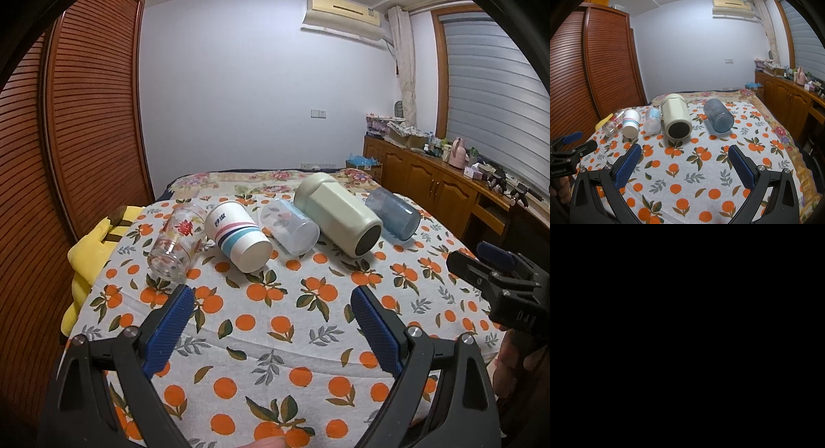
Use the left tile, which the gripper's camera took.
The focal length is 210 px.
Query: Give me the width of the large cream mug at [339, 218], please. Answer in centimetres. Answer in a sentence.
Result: Side to side, the width of the large cream mug at [339, 218] is about 7.1 centimetres.
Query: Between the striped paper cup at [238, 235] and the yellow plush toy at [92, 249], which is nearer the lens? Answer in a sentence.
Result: Of the yellow plush toy at [92, 249] and the striped paper cup at [238, 235], the camera is closer to the striped paper cup.
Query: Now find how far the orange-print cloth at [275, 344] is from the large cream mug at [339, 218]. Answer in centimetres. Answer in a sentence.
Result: The 3D distance between the large cream mug at [339, 218] and the orange-print cloth at [275, 344] comes to 17.8 centimetres.
